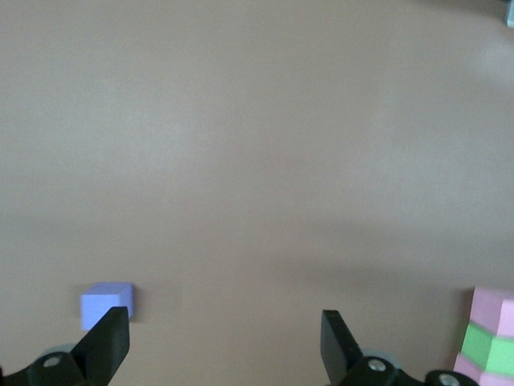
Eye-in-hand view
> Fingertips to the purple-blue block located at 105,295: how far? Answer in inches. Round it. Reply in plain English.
Distance from the fingertips to the purple-blue block located at 105,295: 17 in.
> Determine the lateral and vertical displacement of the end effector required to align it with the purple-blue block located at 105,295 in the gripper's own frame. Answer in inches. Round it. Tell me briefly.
Go 8 in left and 5 in down.
